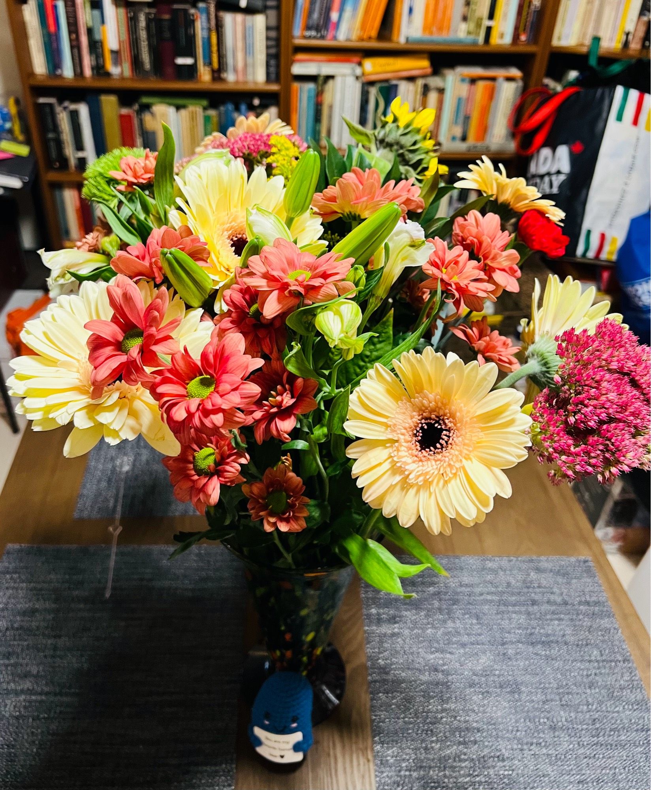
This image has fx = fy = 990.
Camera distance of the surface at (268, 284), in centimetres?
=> approximately 65.9 centimetres
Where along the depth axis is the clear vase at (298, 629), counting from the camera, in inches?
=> approximately 35.6 inches
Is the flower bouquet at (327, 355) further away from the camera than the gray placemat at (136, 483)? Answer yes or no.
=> no
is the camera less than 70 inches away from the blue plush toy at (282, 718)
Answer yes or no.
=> yes
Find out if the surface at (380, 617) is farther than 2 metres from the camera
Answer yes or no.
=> no
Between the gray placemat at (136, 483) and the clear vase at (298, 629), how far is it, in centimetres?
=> approximately 33.7 centimetres
